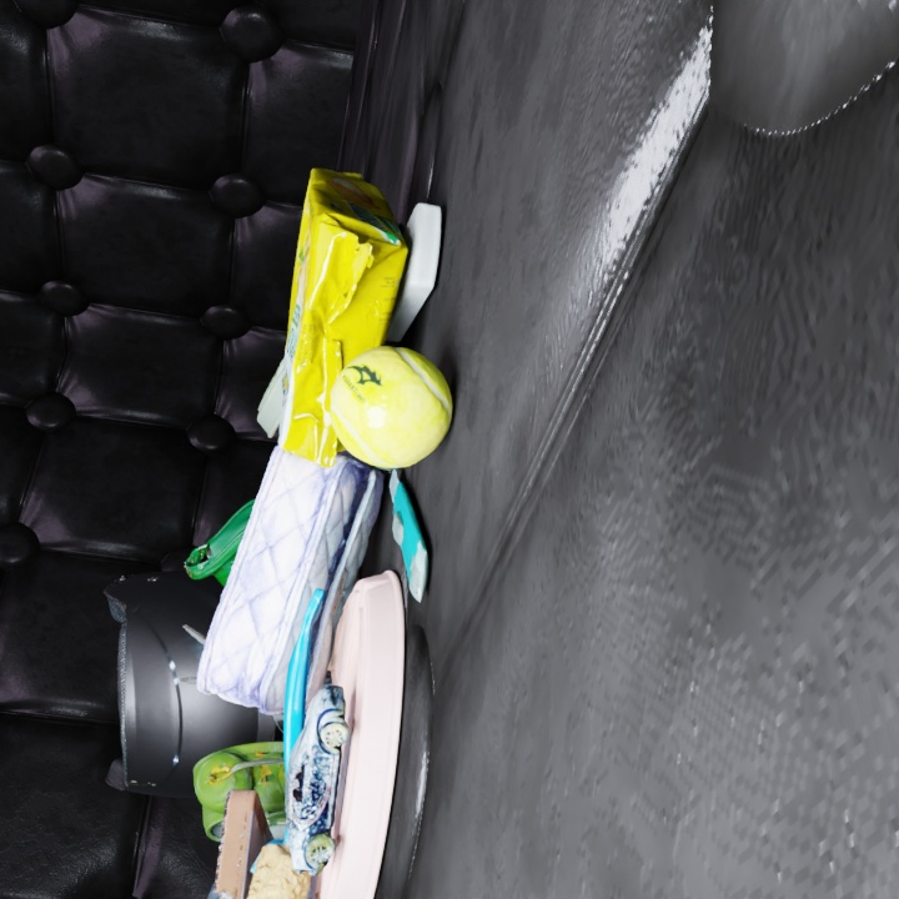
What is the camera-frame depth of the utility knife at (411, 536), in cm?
69.2
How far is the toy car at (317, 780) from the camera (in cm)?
64.8
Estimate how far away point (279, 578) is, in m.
0.791
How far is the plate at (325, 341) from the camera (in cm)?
105.7
